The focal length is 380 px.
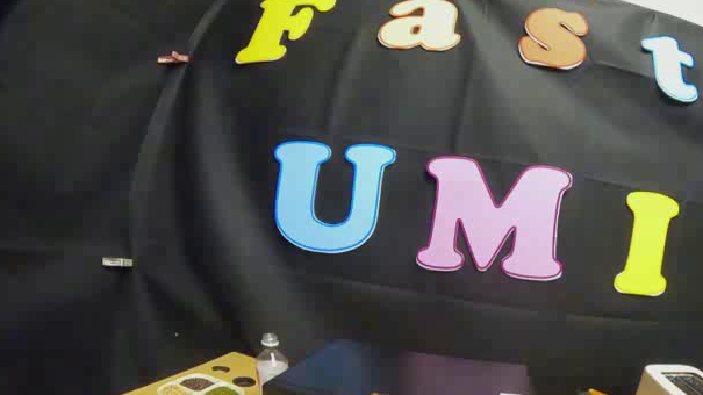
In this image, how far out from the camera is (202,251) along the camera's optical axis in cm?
98.9

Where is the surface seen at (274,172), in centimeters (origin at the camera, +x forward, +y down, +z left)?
(101.6, -7.9, 21.0)

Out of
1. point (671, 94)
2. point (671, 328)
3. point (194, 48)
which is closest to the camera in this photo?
point (671, 328)

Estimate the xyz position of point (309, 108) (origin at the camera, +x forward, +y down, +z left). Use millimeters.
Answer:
(1026, -277, 128)

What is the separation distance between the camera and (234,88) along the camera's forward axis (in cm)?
109.0

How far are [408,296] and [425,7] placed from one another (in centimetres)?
96.0

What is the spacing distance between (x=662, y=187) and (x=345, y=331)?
95.3 cm

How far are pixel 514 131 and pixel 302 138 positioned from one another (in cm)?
55.2

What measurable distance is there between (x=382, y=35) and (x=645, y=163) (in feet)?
2.807

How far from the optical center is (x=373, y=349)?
556mm

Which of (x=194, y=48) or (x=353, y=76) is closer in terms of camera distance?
(x=353, y=76)

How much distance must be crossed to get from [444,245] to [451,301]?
0.156 m

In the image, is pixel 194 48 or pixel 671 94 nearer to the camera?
pixel 671 94

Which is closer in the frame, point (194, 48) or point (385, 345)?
point (385, 345)

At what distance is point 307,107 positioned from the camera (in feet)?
3.373

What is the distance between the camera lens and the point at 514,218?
33.55 inches

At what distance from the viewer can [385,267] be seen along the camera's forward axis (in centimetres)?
90.8

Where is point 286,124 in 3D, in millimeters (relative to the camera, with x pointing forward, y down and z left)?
(1031, -227, 189)

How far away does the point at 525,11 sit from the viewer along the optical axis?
967mm

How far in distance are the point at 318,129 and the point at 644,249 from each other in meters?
0.932

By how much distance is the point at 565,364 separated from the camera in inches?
29.01

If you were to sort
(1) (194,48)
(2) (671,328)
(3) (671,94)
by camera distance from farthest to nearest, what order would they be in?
(1) (194,48) → (3) (671,94) → (2) (671,328)

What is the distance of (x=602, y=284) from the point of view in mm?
759
